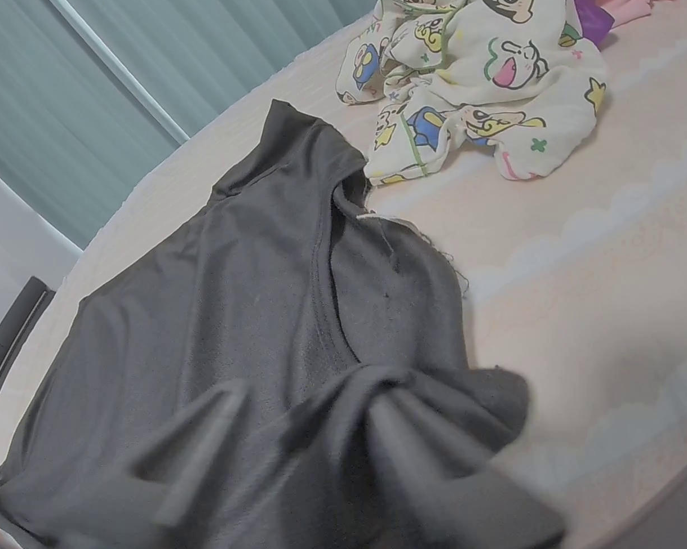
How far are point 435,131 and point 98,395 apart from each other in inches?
14.69

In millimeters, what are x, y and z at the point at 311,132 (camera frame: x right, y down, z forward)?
(-30, -146, 279)

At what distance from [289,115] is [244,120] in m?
0.423

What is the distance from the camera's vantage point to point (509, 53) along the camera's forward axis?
0.467ft

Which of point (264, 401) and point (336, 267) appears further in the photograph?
point (336, 267)

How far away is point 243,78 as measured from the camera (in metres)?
1.221

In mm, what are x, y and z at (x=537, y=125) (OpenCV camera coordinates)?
(106, -74, 130)

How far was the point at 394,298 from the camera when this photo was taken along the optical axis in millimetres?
142

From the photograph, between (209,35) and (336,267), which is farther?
(209,35)

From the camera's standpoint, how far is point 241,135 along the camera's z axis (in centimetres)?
54.2

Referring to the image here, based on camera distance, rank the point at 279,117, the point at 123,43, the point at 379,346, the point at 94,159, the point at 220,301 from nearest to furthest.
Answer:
1. the point at 379,346
2. the point at 220,301
3. the point at 279,117
4. the point at 123,43
5. the point at 94,159

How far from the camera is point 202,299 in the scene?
0.729ft

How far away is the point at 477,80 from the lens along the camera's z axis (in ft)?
0.548

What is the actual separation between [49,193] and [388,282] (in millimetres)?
2593

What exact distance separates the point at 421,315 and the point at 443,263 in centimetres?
2.5

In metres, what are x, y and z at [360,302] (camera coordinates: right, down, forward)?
(0.009, 0.014, 0.150)

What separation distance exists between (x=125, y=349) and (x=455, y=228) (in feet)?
1.014

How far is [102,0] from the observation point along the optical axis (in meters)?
0.723

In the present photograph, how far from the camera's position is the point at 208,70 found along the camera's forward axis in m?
1.152

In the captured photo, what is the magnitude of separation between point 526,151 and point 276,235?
0.569 feet

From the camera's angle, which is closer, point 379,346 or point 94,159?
point 379,346

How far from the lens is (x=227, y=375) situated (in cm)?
16.5

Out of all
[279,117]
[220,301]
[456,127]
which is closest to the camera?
[456,127]
